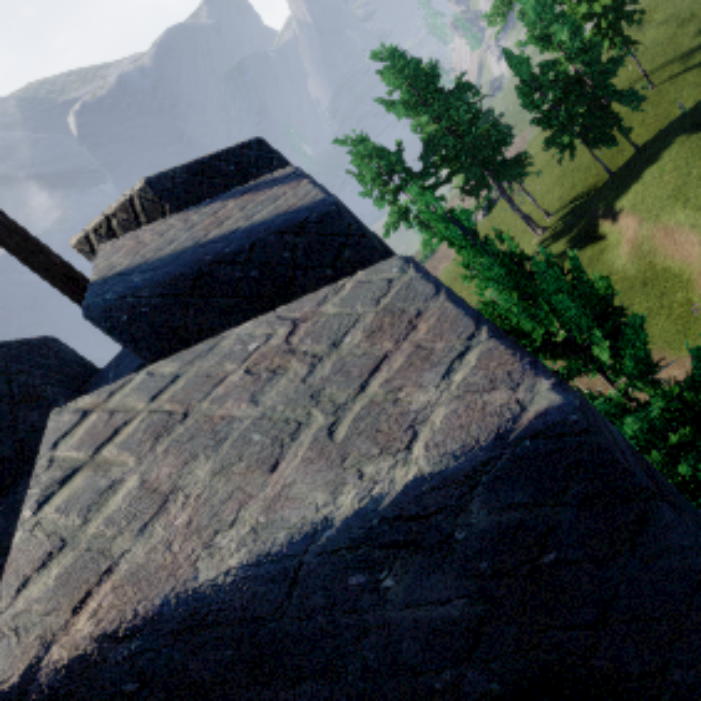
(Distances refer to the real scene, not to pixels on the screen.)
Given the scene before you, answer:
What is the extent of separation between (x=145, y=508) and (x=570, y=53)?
3895cm

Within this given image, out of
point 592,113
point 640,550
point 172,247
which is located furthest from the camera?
point 592,113

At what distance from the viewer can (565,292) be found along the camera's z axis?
38.6 ft

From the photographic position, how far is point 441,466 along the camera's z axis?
5.42 ft

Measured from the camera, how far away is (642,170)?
3653cm

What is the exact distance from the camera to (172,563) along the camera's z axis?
1.71 metres

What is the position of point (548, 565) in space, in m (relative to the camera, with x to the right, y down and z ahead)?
(0.45, 0.48, 1.77)

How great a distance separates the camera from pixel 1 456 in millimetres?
7062

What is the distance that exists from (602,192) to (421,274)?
3982cm

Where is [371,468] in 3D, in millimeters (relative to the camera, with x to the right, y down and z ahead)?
(53, 248, 1719)

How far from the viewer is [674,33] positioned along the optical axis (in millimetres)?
47990

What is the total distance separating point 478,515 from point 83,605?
82cm

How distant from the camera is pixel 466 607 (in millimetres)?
1756

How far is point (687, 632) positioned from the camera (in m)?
1.94

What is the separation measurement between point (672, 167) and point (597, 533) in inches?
1443

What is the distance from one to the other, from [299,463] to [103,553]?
1.53ft

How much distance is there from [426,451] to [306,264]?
95.8 inches

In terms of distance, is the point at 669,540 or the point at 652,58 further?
the point at 652,58

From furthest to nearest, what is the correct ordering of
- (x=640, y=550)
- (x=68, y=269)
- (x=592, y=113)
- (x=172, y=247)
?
(x=592, y=113) > (x=68, y=269) > (x=172, y=247) > (x=640, y=550)

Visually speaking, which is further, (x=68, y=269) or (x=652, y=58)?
(x=652, y=58)

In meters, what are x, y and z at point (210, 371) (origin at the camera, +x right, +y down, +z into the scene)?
(-0.43, 0.06, 2.55)

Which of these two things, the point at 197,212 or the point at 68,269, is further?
the point at 68,269

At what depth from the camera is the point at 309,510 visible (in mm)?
1675
